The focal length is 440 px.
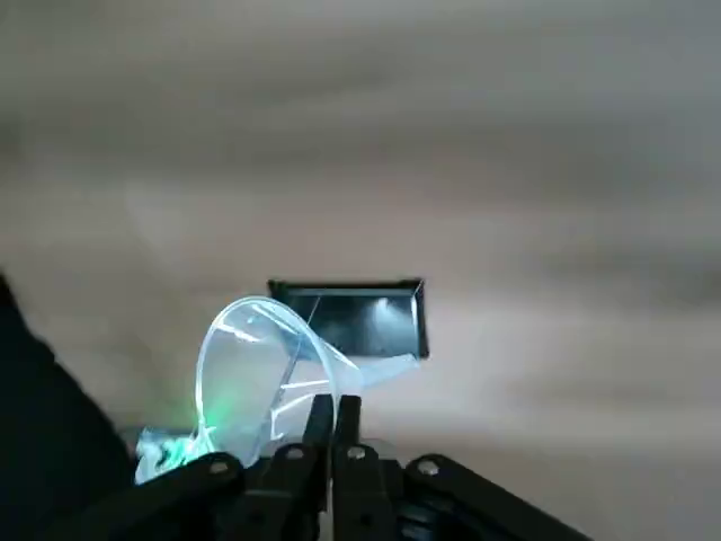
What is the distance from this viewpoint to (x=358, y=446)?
0.365 feet

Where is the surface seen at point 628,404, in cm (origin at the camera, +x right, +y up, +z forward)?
(37.6, -18.0, 61.3)

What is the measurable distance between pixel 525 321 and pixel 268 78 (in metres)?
0.416

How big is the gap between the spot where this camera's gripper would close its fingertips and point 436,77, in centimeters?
35.6

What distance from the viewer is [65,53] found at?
18.04 inches

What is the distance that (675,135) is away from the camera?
40.2cm

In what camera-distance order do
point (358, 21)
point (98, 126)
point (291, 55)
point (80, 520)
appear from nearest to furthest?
point (80, 520) → point (358, 21) → point (291, 55) → point (98, 126)

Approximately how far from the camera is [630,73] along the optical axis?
379 millimetres

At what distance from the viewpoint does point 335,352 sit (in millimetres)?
194

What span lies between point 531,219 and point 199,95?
37.9cm

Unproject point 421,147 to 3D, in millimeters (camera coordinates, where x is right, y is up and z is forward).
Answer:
(61, 134, 451)

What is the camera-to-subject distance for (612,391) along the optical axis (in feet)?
1.980

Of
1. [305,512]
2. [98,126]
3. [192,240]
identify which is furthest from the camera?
[192,240]

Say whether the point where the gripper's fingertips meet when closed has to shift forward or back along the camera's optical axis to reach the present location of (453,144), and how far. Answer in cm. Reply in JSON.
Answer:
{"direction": "forward", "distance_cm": 28.8}

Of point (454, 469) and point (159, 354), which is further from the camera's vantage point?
point (159, 354)

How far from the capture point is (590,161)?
429mm

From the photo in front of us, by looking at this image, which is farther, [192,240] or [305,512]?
[192,240]

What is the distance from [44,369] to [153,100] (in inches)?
22.78

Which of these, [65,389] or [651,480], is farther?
[65,389]

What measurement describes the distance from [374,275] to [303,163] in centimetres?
16.5

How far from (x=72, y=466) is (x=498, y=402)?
0.800 m

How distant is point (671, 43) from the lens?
36.2 cm

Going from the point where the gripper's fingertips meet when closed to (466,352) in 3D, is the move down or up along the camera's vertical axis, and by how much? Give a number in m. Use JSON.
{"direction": "down", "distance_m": 0.054}

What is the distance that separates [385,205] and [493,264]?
14.6cm

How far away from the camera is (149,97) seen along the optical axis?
1.544ft

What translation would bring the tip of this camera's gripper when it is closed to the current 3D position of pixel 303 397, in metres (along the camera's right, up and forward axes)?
(-0.021, -0.010, 0.062)

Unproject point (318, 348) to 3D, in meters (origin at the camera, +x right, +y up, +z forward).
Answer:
(-0.018, -0.029, 0.177)
